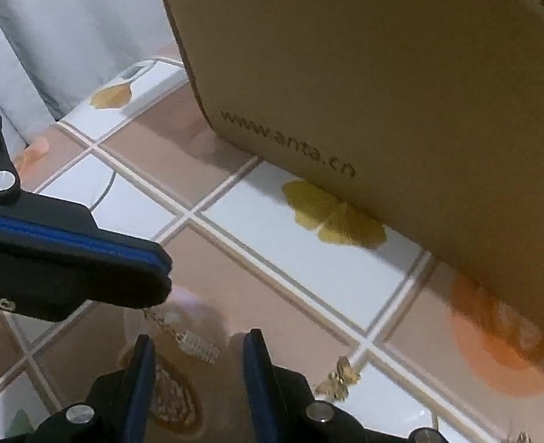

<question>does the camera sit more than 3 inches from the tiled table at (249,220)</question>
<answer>yes</answer>
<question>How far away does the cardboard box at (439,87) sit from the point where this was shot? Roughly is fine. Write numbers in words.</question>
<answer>four inches</answer>
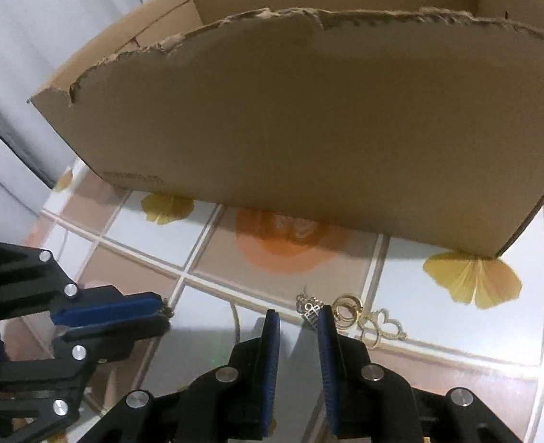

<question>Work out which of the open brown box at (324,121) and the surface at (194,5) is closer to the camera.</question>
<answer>the open brown box at (324,121)</answer>
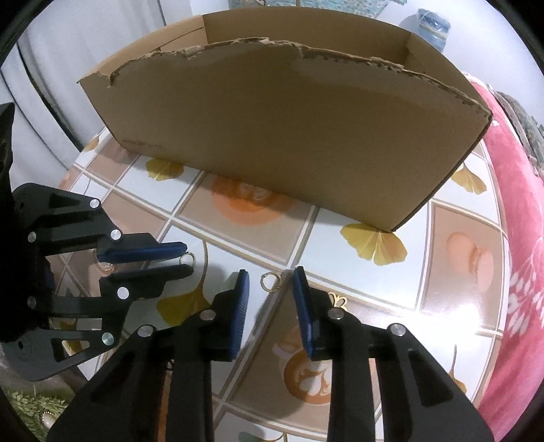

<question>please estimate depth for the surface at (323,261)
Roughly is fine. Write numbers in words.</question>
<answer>five inches</answer>
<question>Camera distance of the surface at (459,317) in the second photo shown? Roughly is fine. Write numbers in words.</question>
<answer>four inches</answer>
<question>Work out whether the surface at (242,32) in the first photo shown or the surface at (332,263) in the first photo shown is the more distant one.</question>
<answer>the surface at (332,263) in the first photo shown</answer>
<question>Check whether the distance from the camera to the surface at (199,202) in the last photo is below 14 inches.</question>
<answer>yes</answer>
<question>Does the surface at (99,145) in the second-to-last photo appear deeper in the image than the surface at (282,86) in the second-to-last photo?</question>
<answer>yes</answer>
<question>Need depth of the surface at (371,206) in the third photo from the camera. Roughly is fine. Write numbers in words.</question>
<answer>five inches</answer>
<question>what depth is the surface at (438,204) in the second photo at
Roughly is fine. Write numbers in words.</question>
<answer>four inches</answer>
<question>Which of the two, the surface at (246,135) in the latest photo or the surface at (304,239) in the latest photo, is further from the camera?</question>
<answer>the surface at (304,239) in the latest photo</answer>
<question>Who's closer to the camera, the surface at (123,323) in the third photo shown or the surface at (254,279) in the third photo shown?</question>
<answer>the surface at (123,323) in the third photo shown</answer>
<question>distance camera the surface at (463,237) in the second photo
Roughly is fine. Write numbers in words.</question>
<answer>four inches</answer>
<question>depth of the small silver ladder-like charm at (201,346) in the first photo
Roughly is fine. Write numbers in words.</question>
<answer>five inches</answer>
